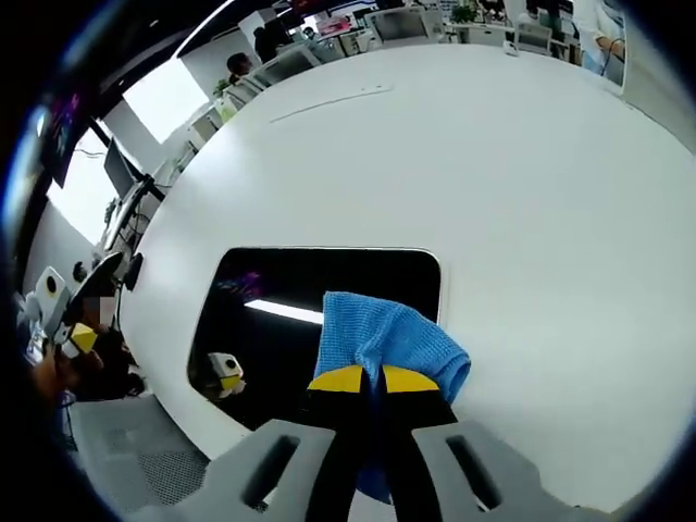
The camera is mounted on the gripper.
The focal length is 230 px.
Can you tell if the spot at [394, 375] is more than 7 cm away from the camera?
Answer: yes
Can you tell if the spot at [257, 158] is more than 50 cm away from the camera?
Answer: no
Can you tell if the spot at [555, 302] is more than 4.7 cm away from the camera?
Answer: yes
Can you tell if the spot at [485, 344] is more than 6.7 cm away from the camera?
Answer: yes
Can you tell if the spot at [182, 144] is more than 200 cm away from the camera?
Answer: yes
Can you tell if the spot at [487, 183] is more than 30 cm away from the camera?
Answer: no
